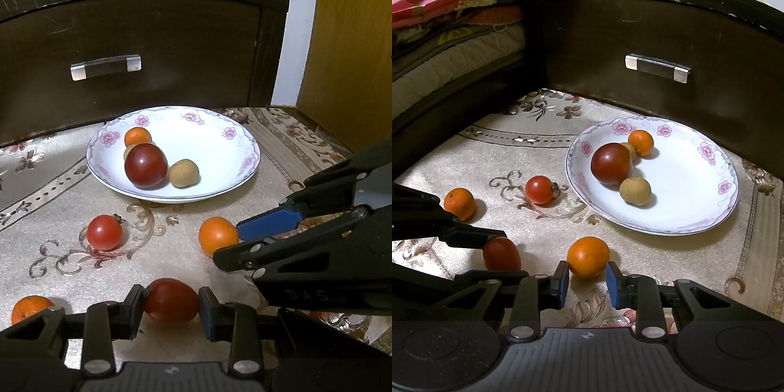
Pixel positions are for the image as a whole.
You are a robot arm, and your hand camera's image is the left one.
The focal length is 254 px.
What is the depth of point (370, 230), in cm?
7.7
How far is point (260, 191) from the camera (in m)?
0.246
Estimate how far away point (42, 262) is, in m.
0.192
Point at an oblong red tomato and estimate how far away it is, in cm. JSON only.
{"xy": [171, 299], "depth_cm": 13.2}
